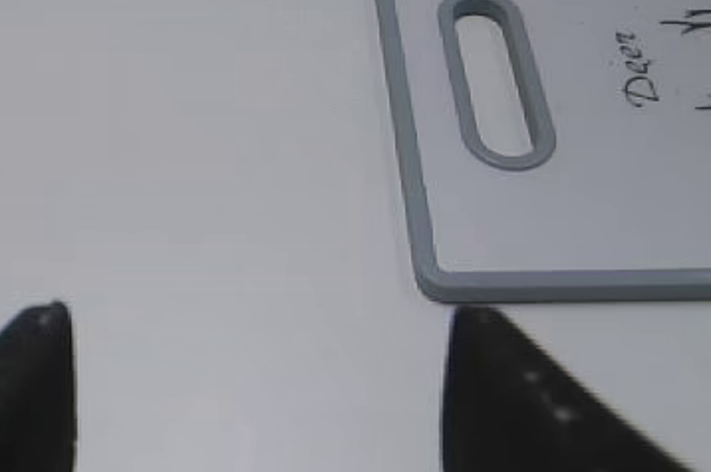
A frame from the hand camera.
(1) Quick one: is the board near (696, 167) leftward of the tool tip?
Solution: Nope
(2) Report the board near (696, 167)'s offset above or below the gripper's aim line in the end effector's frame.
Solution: Down: 8.9 centimetres
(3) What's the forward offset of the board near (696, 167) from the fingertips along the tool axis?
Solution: 27.7 centimetres
